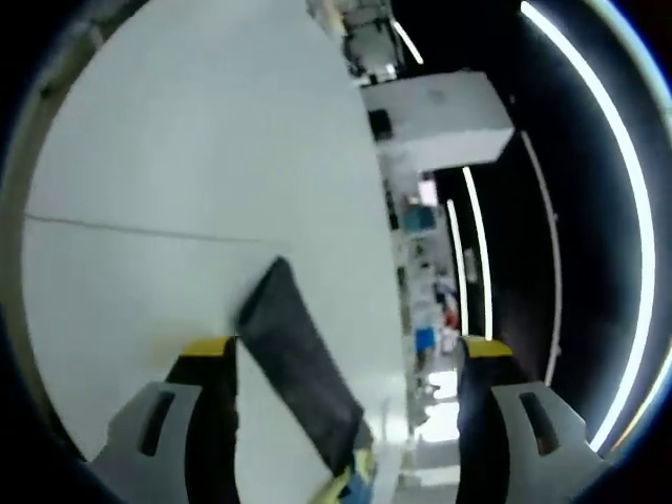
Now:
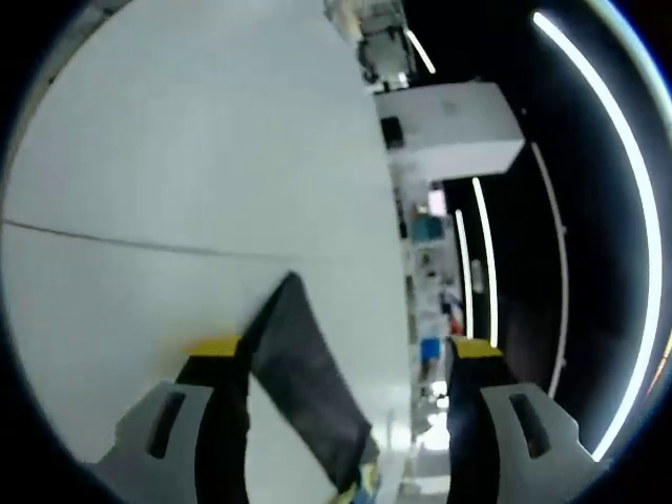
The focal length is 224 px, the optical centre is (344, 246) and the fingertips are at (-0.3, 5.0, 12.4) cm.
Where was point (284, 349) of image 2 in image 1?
[276, 324]
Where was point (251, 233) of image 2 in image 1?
[242, 223]
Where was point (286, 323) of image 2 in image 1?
[275, 303]
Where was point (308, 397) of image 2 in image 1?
[300, 373]
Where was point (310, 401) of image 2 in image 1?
[302, 377]
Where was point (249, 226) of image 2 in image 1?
[240, 216]
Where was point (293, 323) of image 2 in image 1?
[283, 303]
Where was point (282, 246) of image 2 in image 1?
[271, 234]
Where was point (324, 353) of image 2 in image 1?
[315, 337]
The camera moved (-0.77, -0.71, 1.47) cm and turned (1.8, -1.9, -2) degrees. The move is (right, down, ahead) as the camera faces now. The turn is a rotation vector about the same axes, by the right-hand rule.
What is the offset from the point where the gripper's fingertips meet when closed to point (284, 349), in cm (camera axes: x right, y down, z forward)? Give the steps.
In image 1: (276, 324)
Lens distortion: too large to triangulate
Depth by eye ≈ 15.4 cm
Right of the camera ≈ -4.6 cm
Down from the camera ≈ 7.8 cm
From the fingertips = (right, down, depth) - fingertips = (-4.6, 7.8, 15.4) - (-0.3, 5.0, 12.4) = (-4.3, 2.8, 3.0) cm
Would the fingertips close on that exact spot? no
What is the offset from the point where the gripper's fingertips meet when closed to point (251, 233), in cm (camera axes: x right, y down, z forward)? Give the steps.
In image 1: (242, 223)
Lens distortion: small
Without the rotation = (242, 223) rotated by (-1.8, 1.9, 2) degrees = (252, 227)
Parallax in y = 227 - 233 = -6 px, too small to triangulate
Depth by eye ≈ 14.1 cm
Right of the camera ≈ -6.3 cm
Down from the camera ≈ -0.9 cm
From the fingertips = (right, down, depth) - fingertips = (-6.3, -0.9, 14.1) - (-0.3, 5.0, 12.4) = (-6.0, -5.9, 1.7) cm
Would the fingertips close on that exact spot? no
